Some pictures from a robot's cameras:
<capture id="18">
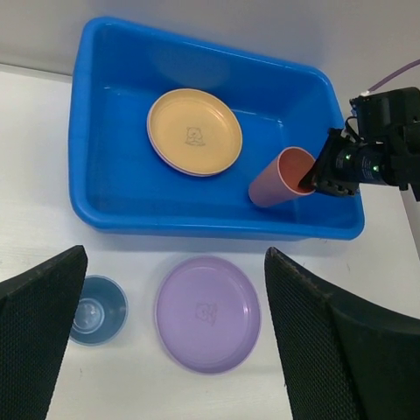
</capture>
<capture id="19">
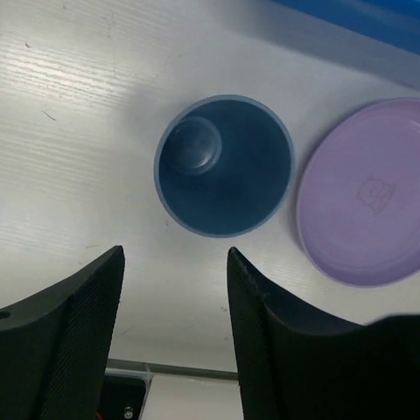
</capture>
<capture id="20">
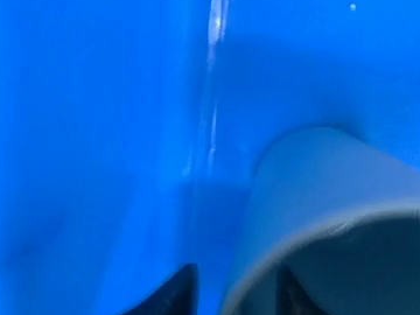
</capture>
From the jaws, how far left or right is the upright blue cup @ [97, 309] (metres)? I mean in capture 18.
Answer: 0.130 left
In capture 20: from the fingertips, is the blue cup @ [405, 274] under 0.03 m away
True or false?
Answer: false
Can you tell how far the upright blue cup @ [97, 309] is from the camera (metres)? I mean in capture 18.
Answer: 0.514
